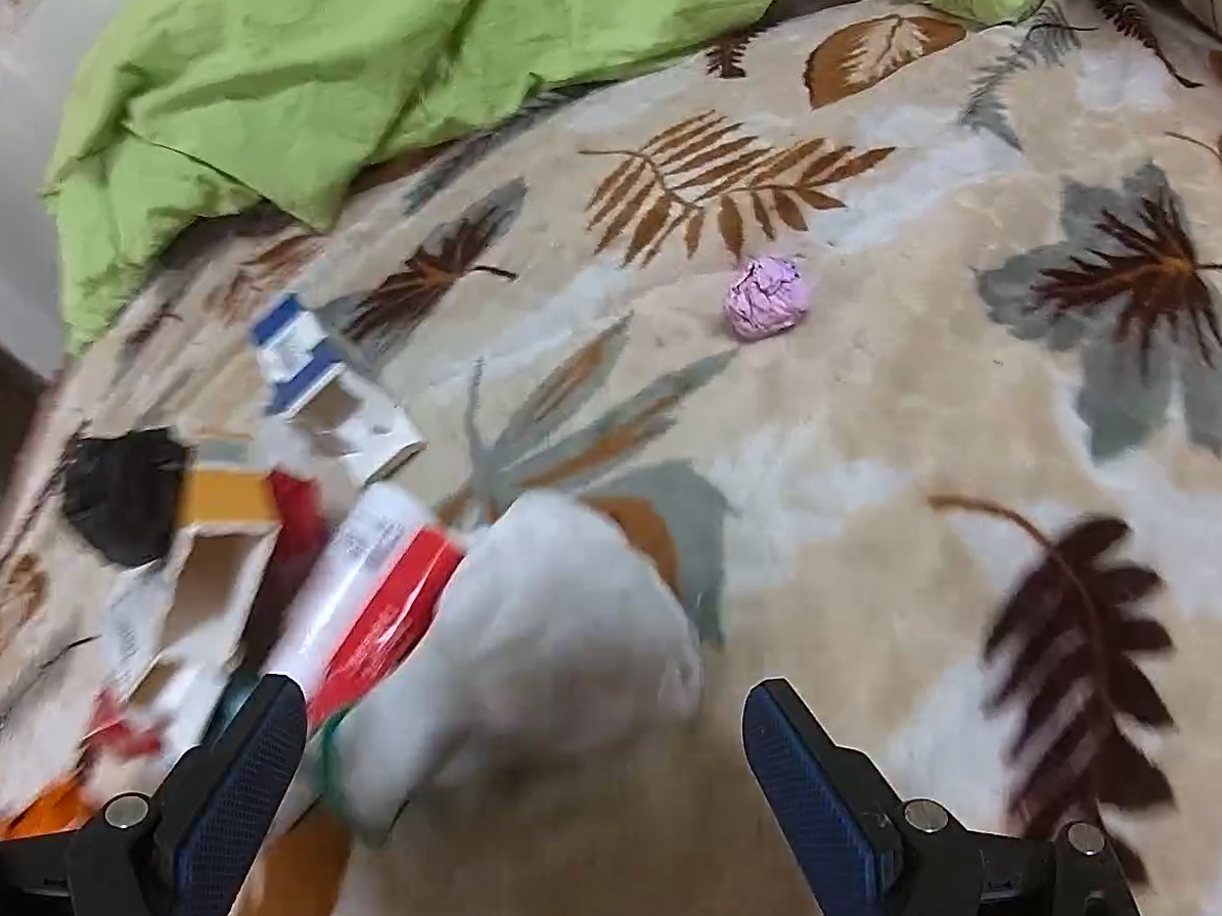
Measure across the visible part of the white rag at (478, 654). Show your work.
Real size ≈ 8.5 cm
Edges: (356, 702), (666, 583)
Size in pixels = √((666 - 356)² + (702 - 583)²) = 332 px
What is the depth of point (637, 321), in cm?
23.8
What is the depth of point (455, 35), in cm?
38.4
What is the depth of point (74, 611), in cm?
33.6
